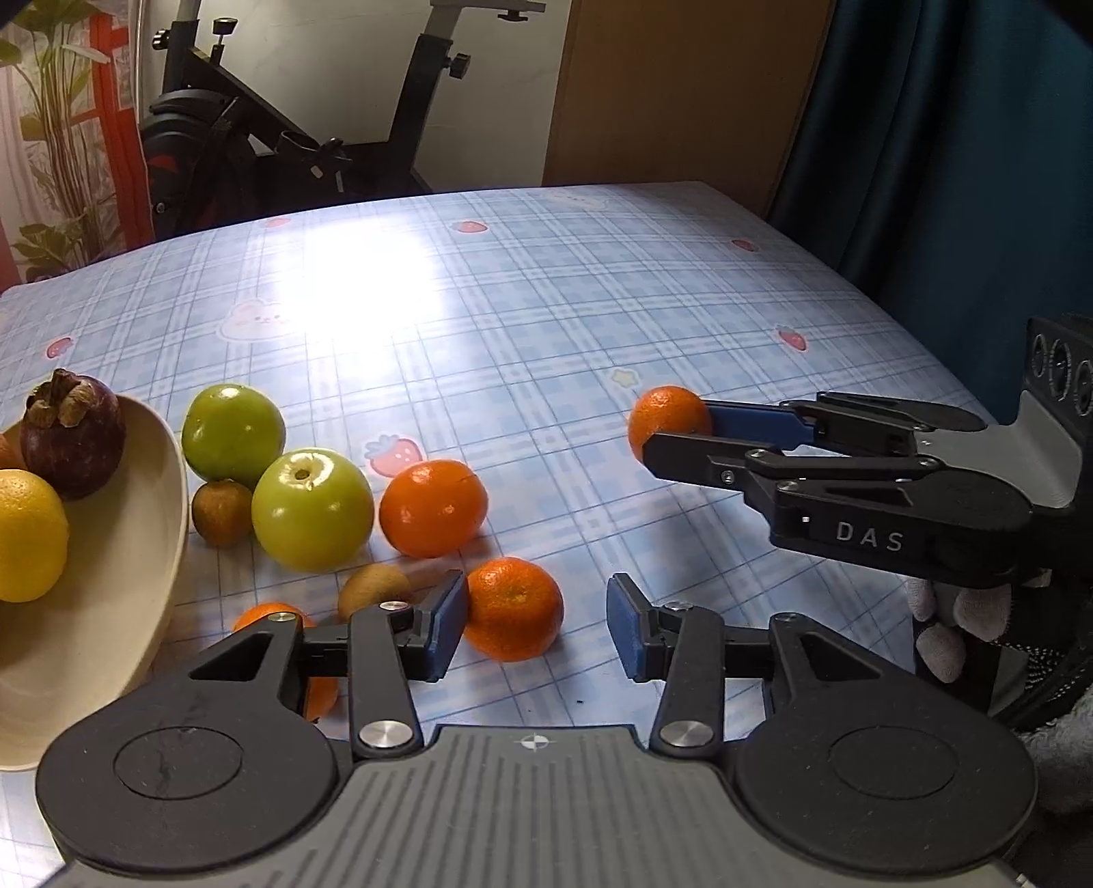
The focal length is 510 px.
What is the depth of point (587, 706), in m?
0.17
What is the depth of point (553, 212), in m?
0.43
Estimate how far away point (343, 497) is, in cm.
17.1
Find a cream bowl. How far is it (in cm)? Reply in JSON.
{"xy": [147, 588], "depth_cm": 16.2}
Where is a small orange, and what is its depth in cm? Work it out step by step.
Pixel: (514, 608)
Endpoints: (511, 662), (517, 558)
Apparent size = √((517 - 511)² + (662 - 558)²) = 104 px
Actual size ≈ 3.3 cm
Distance from the camera = focal length × actual size / apparent size = 510 × 3.3 / 104 = 16.2 cm
